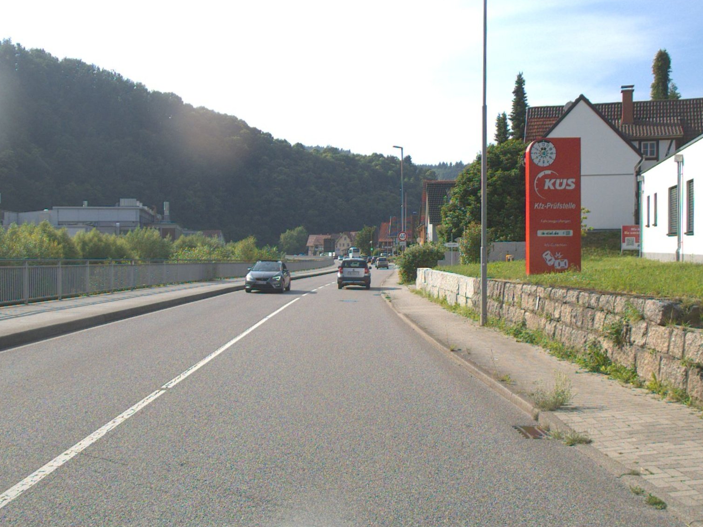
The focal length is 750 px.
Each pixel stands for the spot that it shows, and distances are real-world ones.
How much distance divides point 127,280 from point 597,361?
76.0ft

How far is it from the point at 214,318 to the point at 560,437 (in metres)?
14.1

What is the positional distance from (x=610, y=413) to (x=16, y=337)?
10.5m

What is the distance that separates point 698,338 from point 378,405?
3.32m

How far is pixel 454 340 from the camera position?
13869 mm

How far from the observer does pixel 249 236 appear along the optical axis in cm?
5980

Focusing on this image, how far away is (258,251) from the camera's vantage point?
6308cm

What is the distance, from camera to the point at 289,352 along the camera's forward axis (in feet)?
41.8

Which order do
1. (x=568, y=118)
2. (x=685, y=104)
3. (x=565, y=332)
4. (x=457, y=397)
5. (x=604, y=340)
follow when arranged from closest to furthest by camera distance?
(x=457, y=397) < (x=604, y=340) < (x=565, y=332) < (x=568, y=118) < (x=685, y=104)

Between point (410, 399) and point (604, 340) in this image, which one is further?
point (604, 340)

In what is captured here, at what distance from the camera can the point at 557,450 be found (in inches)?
247

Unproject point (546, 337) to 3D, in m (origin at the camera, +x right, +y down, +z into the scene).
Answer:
(3.24, 1.18, 12.58)

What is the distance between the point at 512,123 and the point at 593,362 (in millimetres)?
59931

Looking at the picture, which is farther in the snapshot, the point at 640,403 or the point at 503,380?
the point at 503,380

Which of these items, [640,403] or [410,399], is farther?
[410,399]

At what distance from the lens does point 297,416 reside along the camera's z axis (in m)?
7.59

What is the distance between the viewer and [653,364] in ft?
28.1

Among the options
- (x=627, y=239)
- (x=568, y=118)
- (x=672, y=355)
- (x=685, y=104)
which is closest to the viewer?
(x=672, y=355)

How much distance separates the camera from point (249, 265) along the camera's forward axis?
5610 centimetres

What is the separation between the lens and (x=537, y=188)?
1735 cm

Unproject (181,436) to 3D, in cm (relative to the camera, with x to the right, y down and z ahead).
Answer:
(-150, 145, 660)

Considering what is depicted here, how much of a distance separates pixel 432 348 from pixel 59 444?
27.4ft

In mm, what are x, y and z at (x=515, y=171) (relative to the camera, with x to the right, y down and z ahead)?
(10036, -5375, 46284)
